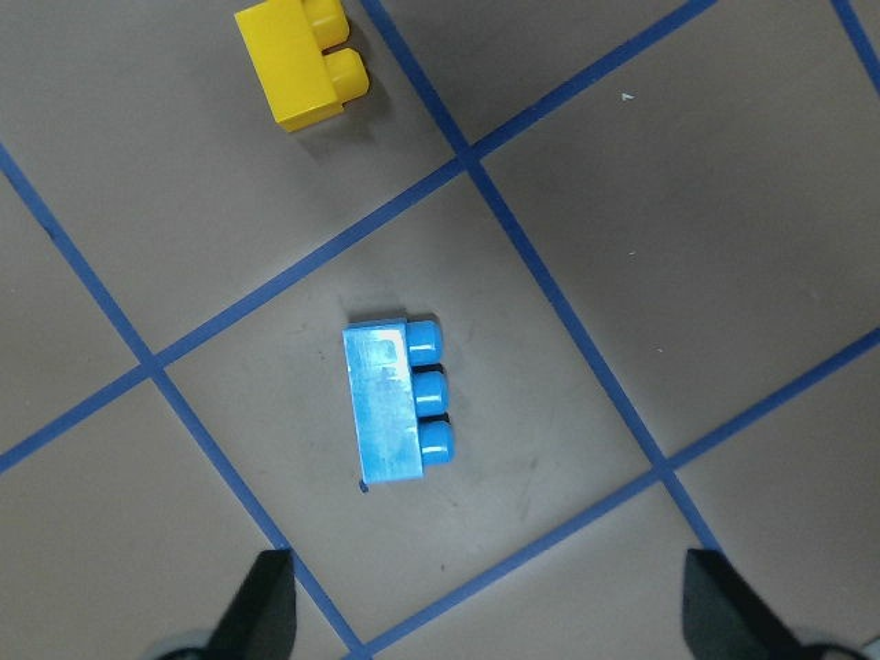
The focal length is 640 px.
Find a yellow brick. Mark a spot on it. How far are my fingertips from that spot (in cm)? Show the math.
Where the fingertips would meet: at (493, 561), depth ≈ 16.0 cm
Yellow brick: at (297, 62), depth ≈ 35.3 cm
Forward = object depth − fingertip depth = 35.3 − 16.0 = 19.3 cm
Right of the fingertips ≈ -9.3 cm
Down from the fingertips ≈ -20.7 cm
Total distance = √(forward² + right² + down²) = √(19.3² + (-9.3)² + (-20.7)²) = 29.8 cm
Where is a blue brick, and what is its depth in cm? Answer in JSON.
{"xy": [398, 421], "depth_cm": 38.1}
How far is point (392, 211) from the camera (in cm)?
39.5
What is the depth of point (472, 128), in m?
0.389
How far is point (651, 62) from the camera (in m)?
0.385
